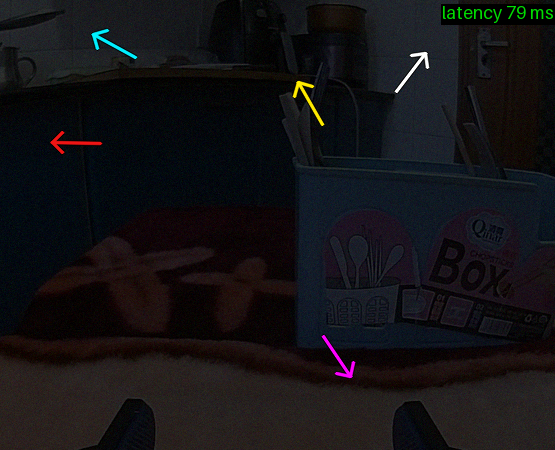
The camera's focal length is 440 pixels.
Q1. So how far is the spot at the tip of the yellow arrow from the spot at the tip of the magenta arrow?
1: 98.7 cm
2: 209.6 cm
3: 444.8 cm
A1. 1: 98.7 cm

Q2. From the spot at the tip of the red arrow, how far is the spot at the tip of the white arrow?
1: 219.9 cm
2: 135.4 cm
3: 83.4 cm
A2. 2: 135.4 cm

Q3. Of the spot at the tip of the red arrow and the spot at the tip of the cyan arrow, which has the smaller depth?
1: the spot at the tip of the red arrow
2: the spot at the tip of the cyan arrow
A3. 1: the spot at the tip of the red arrow

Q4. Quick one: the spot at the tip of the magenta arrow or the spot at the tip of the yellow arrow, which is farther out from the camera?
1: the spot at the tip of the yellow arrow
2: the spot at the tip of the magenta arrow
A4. 1: the spot at the tip of the yellow arrow

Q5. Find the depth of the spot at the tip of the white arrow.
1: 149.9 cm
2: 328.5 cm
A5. 1: 149.9 cm

